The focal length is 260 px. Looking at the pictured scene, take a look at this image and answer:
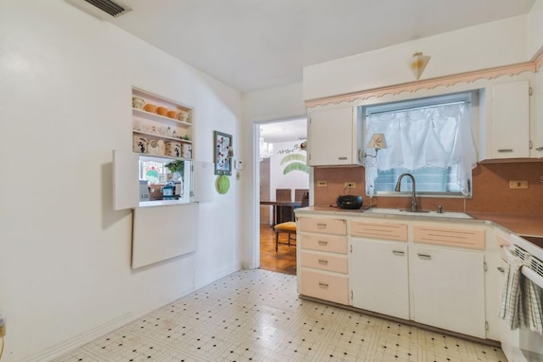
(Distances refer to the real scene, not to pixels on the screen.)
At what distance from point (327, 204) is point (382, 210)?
0.69 metres

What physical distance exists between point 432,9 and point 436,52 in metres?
0.44

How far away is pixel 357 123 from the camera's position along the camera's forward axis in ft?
8.76

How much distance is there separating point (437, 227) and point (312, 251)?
110 centimetres

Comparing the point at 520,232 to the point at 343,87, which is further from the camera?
the point at 343,87

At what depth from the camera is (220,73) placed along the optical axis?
3039 mm

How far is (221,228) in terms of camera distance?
130 inches

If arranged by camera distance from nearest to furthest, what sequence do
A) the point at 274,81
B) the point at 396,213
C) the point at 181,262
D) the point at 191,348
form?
the point at 191,348 < the point at 396,213 < the point at 181,262 < the point at 274,81

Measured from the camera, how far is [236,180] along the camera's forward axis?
11.8 ft

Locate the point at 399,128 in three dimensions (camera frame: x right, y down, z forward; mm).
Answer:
(1353, -555, 2704)

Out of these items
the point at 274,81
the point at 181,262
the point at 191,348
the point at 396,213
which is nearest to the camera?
the point at 191,348

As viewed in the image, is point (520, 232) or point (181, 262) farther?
point (181, 262)

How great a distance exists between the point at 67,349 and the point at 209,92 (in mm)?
2685

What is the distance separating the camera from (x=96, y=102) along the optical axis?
6.59ft

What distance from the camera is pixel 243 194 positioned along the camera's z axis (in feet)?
12.0

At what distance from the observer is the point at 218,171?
3222mm

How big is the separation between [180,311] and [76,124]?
5.93ft

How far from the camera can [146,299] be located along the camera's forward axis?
2.36 meters

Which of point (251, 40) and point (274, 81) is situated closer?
point (251, 40)

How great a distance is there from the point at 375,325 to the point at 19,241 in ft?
8.70

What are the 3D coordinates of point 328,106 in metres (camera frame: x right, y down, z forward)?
(0.63, -0.81, 2.79)

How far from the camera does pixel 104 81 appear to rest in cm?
206

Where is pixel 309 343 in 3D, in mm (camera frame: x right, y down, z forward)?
(284, 1199, 1910)
